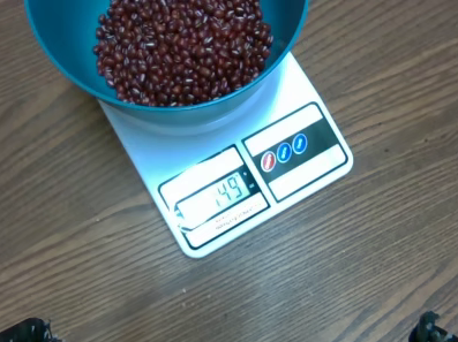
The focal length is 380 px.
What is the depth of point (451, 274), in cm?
30.0
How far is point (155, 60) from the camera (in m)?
0.26
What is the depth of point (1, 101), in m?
0.31
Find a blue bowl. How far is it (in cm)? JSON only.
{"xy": [64, 19], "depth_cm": 24.6}
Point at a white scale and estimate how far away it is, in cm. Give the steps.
Position in the image: (227, 171)
Endpoints: (145, 183), (314, 88)
Apparent size = sqrt((314 - 145)^2 + (183 - 88)^2) = 194 px
Actual size ≈ 15.2 cm
Depth = focal length * actual size / apparent size = 380 * 15.2 / 194 = 29.8 cm
